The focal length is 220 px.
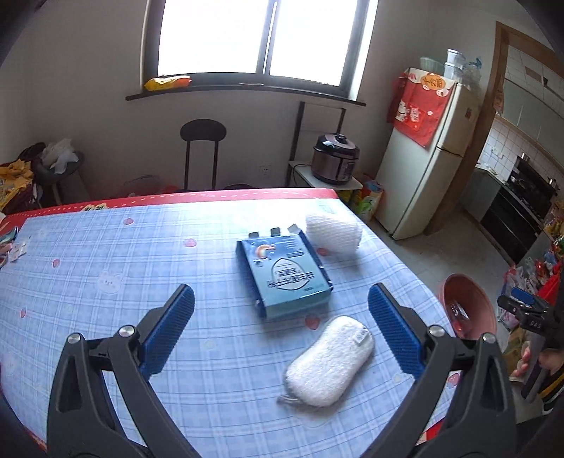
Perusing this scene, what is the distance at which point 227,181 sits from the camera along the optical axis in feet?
4.722

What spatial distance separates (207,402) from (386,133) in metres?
2.031

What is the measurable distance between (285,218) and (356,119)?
135.7 cm

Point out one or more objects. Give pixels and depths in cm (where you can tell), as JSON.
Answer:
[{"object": "blue checked table", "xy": [106, 317], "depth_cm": 24.7}, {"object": "brown bin", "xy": [465, 307]}, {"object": "blue box", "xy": [284, 273], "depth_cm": 34.1}, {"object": "white foam net", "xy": [333, 233]}, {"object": "black chair", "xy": [203, 130], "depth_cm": 96.0}]

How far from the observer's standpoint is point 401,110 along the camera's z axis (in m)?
1.305

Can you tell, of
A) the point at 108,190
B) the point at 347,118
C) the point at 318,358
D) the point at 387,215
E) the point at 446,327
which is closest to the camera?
the point at 318,358

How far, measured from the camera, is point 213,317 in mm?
302

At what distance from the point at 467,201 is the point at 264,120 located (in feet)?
10.019

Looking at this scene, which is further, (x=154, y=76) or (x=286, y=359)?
(x=154, y=76)

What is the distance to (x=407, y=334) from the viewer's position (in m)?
0.067

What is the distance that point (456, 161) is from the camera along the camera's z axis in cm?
125.5

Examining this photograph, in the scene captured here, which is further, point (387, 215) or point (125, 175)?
point (387, 215)

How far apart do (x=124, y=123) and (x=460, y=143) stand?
87.78 inches

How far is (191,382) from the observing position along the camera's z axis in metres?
0.216

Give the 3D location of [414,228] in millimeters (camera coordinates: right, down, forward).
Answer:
(1149, 21, 1649)

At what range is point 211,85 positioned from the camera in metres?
0.954

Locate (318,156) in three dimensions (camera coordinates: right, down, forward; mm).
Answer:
(217, -413, 1235)

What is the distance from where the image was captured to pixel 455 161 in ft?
4.106
